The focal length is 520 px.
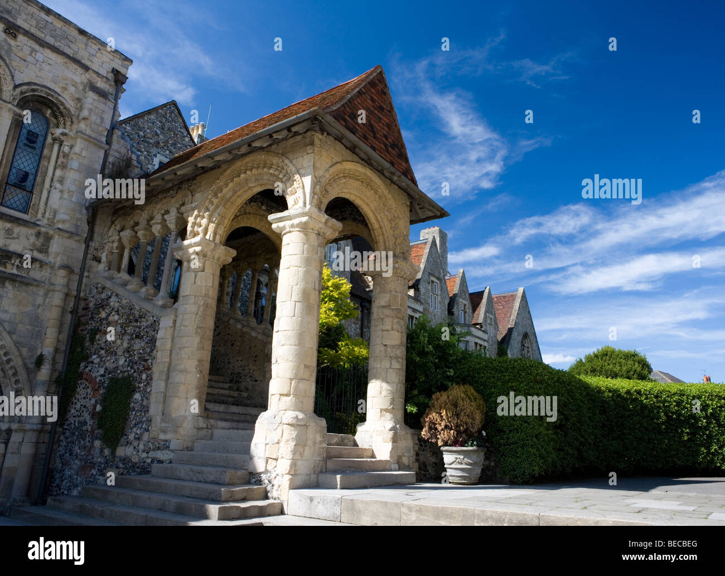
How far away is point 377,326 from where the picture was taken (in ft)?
30.5

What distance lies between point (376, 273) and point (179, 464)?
4541mm

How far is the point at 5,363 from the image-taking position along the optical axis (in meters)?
10.5

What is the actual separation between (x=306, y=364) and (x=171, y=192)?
16.9ft

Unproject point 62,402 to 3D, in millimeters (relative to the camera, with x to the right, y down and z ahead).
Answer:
(-6224, 2375, 10836)

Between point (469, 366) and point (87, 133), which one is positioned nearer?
point (469, 366)

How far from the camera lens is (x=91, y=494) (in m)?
7.66

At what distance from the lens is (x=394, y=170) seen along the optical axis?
8969 mm

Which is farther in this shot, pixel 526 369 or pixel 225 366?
pixel 225 366

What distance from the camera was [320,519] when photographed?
5.96m

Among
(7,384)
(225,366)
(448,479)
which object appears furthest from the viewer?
(225,366)

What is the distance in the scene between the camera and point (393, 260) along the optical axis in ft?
31.5

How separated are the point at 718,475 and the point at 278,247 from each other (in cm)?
1266

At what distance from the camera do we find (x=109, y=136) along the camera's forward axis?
12.6 metres

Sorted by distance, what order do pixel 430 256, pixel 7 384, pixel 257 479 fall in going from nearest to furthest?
pixel 257 479 → pixel 7 384 → pixel 430 256

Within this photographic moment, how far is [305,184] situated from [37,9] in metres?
8.70

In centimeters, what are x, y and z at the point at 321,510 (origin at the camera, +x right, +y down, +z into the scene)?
(-47, 255, 598)

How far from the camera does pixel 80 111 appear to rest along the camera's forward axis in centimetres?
1221

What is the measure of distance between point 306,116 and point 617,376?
70.0 ft

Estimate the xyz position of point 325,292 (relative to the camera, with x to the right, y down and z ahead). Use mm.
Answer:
(-985, 111, 13883)

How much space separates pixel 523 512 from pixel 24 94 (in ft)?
41.2

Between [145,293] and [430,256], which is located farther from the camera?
[430,256]
